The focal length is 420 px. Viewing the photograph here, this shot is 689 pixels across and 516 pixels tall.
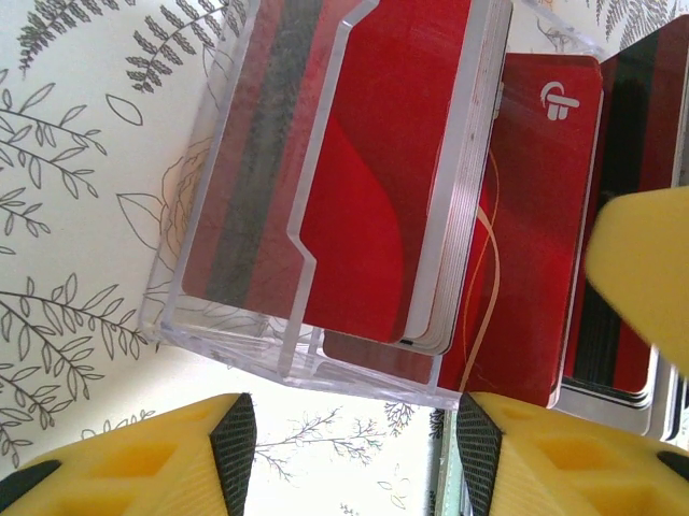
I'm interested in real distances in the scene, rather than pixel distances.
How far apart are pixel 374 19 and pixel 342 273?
6.1 centimetres

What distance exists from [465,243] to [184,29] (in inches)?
3.57

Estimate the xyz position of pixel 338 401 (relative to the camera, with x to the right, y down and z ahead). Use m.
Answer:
(-0.003, 0.047, 0.138)

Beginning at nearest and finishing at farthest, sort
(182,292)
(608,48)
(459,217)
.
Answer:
(459,217) < (182,292) < (608,48)

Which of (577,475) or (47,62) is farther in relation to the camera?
(47,62)

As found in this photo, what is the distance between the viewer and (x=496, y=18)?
0.093 m

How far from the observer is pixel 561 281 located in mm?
95

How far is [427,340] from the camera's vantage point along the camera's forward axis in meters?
0.085

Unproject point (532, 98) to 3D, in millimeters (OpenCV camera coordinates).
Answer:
(45, -39, 101)

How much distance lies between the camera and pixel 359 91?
95 millimetres

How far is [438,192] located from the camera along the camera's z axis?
86 millimetres

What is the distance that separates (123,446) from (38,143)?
0.069m

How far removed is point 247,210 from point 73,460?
0.061m

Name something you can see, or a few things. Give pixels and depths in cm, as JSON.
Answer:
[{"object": "credit cards", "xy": [377, 161], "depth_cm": 9.0}]

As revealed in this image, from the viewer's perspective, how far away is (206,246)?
107 mm

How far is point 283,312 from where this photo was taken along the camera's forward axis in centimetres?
9.2

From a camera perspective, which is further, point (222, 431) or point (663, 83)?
point (663, 83)

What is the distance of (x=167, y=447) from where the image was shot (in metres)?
0.069
